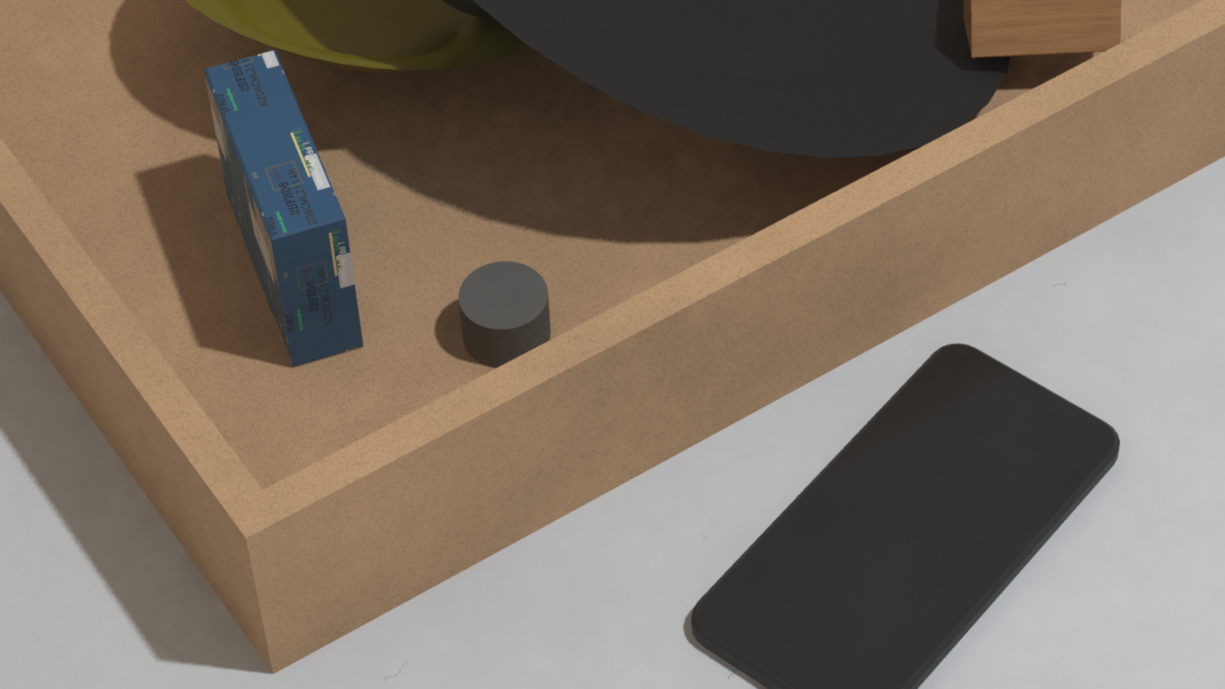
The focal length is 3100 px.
Question: I'd like the distance from the camera to the phone at x=907, y=531. (in mm)
Answer: 1027 millimeters

Question: does the cap at x=503, y=312 sit further than 440 millimeters away from the lens
Yes or no?
Answer: yes

Question: What's the 3D distance the cap at x=503, y=312 to the box at x=284, y=208? (in mm)
Answer: 86 millimeters

Question: Estimate the camera's range to the box at x=284, y=208. (in mm)
Answer: 1041 millimeters

